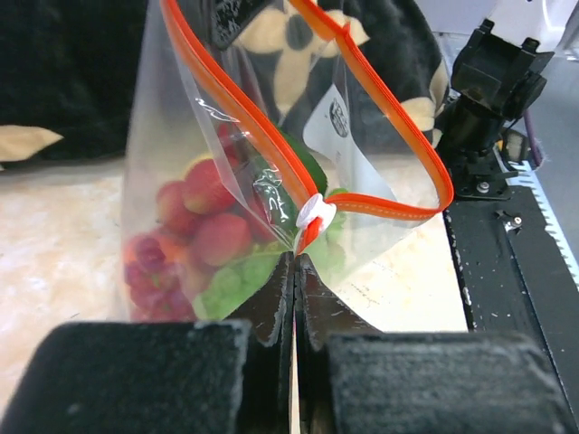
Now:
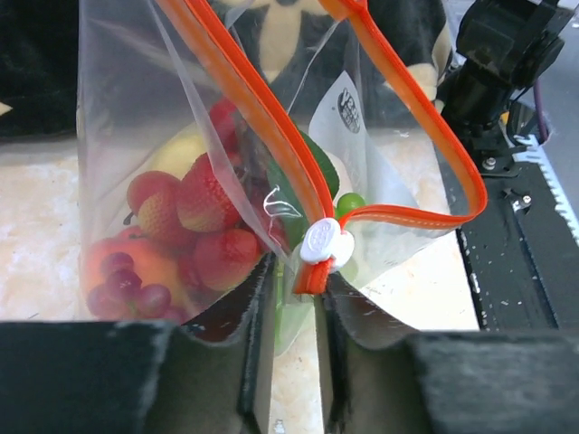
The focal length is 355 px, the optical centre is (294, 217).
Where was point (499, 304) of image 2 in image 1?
[489, 315]
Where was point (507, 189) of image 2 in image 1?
[499, 210]
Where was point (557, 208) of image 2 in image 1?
[547, 229]
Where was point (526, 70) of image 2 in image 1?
[514, 104]
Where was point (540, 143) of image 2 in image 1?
[533, 168]
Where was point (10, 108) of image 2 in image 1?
[62, 136]
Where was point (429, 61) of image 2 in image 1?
[426, 94]
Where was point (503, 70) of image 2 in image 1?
[494, 105]
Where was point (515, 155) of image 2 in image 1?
[508, 180]
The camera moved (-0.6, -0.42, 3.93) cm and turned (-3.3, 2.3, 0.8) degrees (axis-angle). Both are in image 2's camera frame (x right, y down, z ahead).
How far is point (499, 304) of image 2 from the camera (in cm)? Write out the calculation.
Same point in image 1: (489, 315)
Lens distortion: small
Corrected for the turn = (489, 315) rotated by (3.3, -2.3, -0.8) degrees = (469, 289)
Parallax in x = 469 - 499 = -30 px
Pixels from centre = 469 - 294 = 175 px
Depth = (focal length · move right - pixels from centre · move ahead) / parallax = (355 · (-0.6) - 175 · 3.93) / (-30) = (-213 - 687.75) / (-30) = -900.75 / (-30) = 30.0 cm
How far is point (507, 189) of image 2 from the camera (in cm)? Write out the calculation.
Same point in image 1: (499, 210)
Lens distortion: small
Corrected for the turn = (499, 210) rotated by (3.3, -2.3, -0.8) degrees = (481, 187)
Parallax in x = 481 - 507 = -26 px
Pixels from centre = 481 - 294 = 187 px
Depth = (focal length · move right - pixels from centre · move ahead) / parallax = (355 · (-0.6) - 187 · 3.93) / (-26) = (-213 - 734.91) / (-26) = -947.91 / (-26) = 36.5 cm
